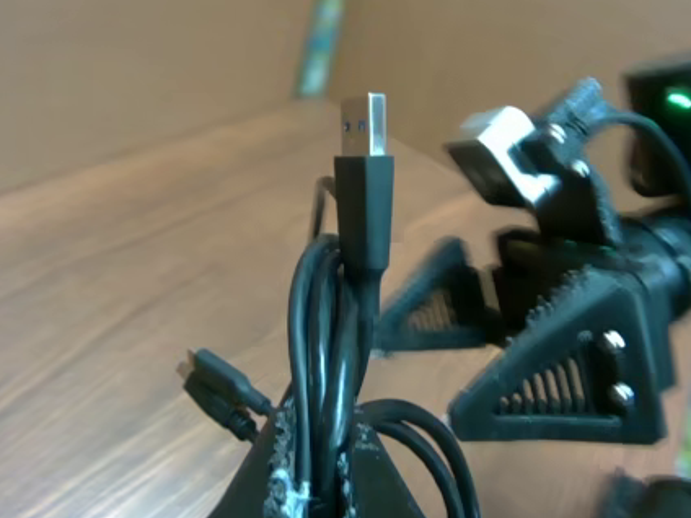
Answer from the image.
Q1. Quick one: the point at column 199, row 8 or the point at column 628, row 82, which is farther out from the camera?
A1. That would be the point at column 199, row 8.

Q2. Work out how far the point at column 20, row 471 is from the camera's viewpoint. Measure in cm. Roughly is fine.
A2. Maybe 42 cm.

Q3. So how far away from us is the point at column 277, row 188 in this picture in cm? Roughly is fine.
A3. Looks like 80 cm.

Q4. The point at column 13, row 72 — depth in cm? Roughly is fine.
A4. It's about 59 cm away.

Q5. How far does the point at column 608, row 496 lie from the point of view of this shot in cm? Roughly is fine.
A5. Around 54 cm.

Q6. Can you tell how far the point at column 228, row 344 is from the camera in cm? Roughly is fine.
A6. Maybe 57 cm.

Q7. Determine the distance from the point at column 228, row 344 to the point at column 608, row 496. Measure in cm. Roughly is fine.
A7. About 42 cm apart.

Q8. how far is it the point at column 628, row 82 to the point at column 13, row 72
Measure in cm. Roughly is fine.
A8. They're about 62 cm apart.

